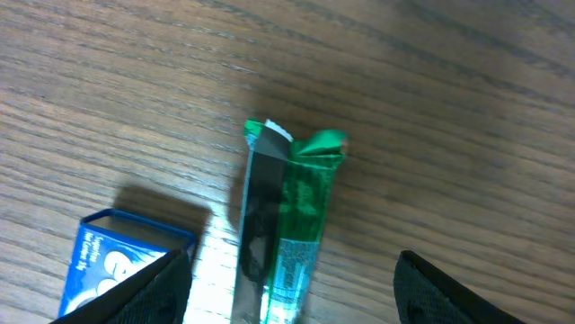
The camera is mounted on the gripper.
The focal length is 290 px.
How much farther forward along the gripper's pointing direction is the green packet than the fingertips?
[A] 37 mm
[B] 143 mm
[C] 73 mm
[D] 19 mm
-> [D] 19 mm
What vertical jog, in the gripper's frame, puts the fingertips in line with the green packet?
[A] 27 mm down
[B] 27 mm up
-> [B] 27 mm up
